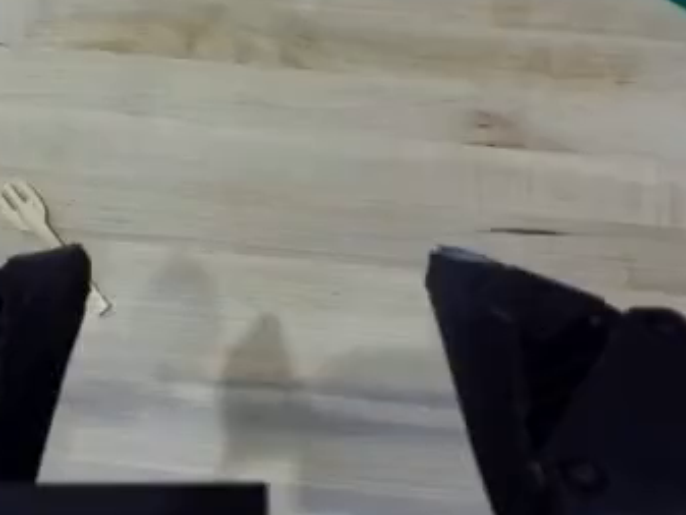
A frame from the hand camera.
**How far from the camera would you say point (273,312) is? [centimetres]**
about 50.0 cm

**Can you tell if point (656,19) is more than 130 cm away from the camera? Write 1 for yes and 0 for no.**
0

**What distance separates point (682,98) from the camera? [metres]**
about 0.551 m

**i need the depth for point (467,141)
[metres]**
about 0.531 m

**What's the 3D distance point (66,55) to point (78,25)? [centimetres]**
about 2.5 cm

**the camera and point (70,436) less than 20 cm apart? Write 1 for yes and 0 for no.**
0

